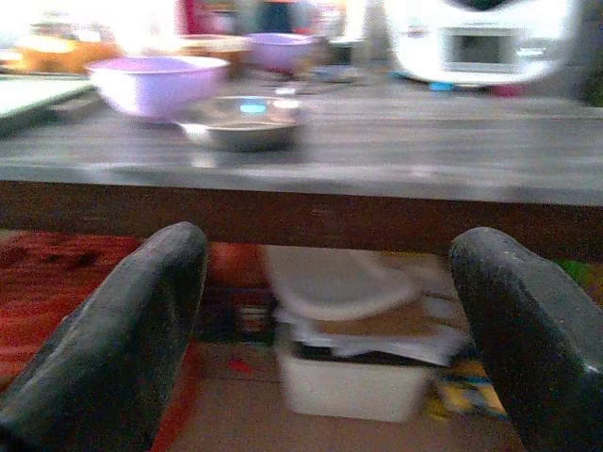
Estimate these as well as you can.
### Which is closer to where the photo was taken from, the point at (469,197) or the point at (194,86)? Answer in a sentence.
Looking at the point at (469,197) and the point at (194,86), what sits nearer the lens is the point at (469,197).

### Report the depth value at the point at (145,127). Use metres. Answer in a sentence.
The point at (145,127) has a depth from the camera of 0.452 metres.

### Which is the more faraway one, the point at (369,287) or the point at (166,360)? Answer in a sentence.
Between the point at (166,360) and the point at (369,287), the one that lies farther from the camera is the point at (369,287).

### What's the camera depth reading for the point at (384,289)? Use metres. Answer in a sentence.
The range from the camera to the point at (384,289) is 0.843 metres.

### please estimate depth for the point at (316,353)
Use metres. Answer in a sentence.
From where the picture was taken, the point at (316,353) is about 0.783 metres away.

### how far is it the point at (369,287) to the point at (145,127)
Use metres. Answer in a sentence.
In the real scene, the point at (369,287) and the point at (145,127) are separated by 0.580 metres, point to point.

